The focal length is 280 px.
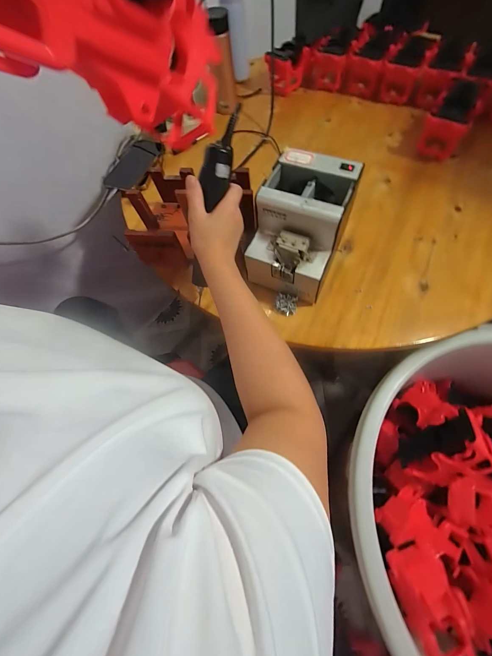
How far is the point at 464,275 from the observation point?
1.511 ft

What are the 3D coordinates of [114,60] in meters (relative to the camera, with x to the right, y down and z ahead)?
(-0.088, -0.183, 0.180)

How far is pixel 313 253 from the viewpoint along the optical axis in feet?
1.353

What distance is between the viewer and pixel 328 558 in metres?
0.179

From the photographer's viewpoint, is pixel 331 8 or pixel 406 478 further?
pixel 331 8

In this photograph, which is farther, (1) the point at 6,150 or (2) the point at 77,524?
(1) the point at 6,150

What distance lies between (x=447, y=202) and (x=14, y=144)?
34.98 inches

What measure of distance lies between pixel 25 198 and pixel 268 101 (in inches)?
26.84

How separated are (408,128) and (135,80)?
27.49 inches

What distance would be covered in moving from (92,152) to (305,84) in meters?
0.628

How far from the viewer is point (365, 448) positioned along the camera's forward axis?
469 millimetres

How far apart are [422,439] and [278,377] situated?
1.435 feet

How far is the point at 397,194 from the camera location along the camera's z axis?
0.547 meters

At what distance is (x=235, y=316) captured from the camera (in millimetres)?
334

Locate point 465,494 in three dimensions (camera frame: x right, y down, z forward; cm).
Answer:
(42.0, 30.7, 55.0)

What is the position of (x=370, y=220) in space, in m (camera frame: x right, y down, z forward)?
(0.252, -0.218, 0.531)

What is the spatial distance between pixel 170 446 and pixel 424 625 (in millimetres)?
600

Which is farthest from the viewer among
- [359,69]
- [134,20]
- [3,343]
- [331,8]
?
[331,8]

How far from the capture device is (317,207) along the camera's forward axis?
1.193 feet

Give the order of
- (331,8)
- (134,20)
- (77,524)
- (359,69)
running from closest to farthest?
1. (77,524)
2. (134,20)
3. (359,69)
4. (331,8)

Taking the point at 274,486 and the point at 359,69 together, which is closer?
the point at 274,486

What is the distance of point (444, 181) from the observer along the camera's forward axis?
0.545 m

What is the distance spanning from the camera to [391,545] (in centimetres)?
53.1
